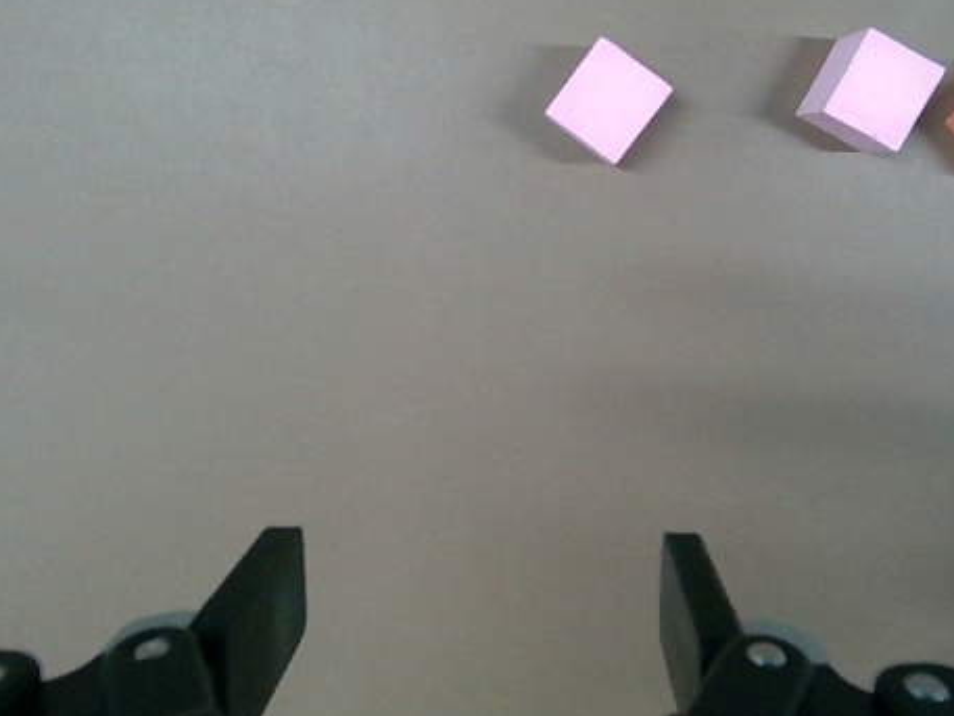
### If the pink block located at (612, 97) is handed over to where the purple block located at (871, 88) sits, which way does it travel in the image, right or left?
right

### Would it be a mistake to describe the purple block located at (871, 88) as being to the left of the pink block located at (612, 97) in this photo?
yes

